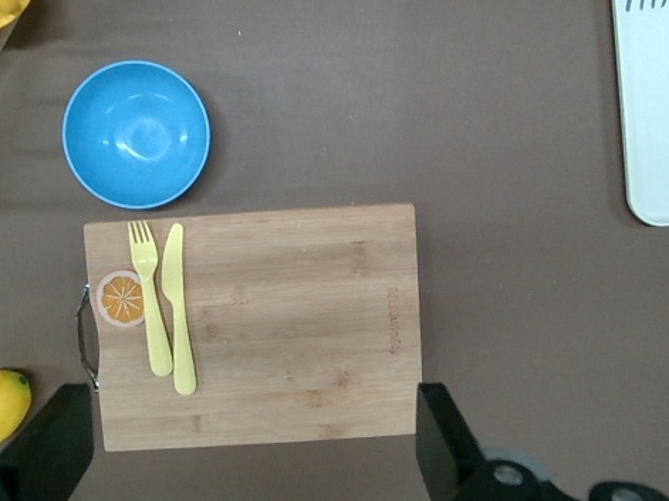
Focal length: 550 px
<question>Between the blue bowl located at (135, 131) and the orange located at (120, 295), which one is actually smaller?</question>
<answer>The orange</answer>
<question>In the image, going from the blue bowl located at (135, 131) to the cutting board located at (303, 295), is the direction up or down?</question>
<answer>Down</answer>
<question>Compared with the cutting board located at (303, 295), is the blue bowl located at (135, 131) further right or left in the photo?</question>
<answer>Left</answer>
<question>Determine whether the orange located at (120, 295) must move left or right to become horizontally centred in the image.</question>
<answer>Right</answer>
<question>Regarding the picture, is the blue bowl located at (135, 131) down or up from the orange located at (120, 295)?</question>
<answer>Up</answer>
